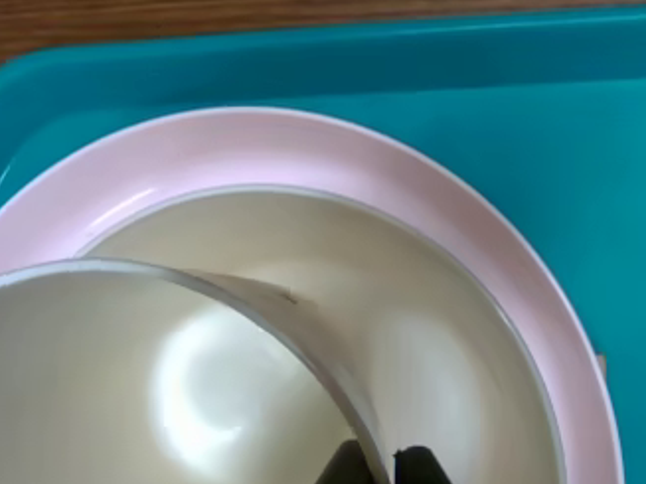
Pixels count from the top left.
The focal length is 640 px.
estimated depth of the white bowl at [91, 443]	13 cm
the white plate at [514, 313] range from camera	15 cm
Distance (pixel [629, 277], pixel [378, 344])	7 cm
